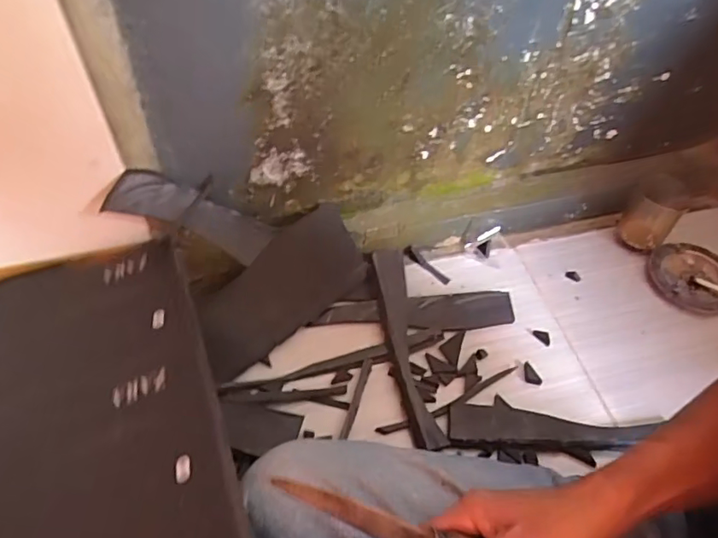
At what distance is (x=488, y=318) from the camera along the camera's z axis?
2.213ft

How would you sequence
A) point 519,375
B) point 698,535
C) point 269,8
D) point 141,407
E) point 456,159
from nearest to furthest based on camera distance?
point 698,535 < point 141,407 < point 269,8 < point 519,375 < point 456,159

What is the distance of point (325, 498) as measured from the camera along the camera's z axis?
1.080 ft

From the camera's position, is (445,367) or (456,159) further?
(456,159)

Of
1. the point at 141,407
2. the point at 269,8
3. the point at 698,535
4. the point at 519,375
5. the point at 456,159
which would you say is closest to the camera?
the point at 698,535

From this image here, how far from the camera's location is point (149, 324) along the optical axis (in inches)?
20.83

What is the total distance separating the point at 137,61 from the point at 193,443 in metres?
0.341

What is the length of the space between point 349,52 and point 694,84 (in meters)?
0.489

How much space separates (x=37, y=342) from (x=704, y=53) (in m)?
0.829

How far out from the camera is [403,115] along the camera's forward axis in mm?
643

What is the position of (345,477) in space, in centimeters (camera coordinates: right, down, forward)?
(-0.9, 14.8, 39.7)

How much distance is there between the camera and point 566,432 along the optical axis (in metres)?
0.574

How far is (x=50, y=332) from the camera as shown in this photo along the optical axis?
553mm

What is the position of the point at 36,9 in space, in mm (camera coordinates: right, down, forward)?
(-248, -200, 448)

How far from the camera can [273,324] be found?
64.3 centimetres

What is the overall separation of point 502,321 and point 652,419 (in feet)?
0.646

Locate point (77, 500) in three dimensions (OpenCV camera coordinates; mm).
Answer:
(-202, 167, 417)

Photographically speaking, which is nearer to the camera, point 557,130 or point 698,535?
point 698,535

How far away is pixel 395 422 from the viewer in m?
0.589

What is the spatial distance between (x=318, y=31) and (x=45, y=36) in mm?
229

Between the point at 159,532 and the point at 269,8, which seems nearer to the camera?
the point at 159,532

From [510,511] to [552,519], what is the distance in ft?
0.084

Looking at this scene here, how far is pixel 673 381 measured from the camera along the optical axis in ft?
2.050
